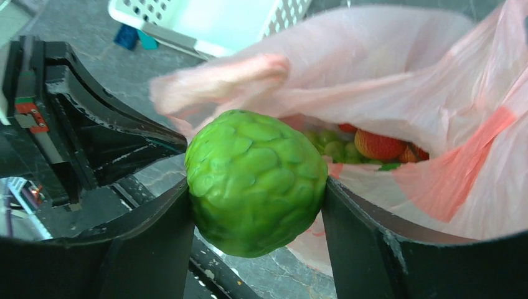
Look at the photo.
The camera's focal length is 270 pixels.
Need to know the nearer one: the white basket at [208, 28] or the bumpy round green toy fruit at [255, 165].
the bumpy round green toy fruit

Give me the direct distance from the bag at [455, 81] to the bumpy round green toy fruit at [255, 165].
0.134 metres

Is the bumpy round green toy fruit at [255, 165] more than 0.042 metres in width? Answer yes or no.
yes

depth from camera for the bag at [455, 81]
0.157 metres

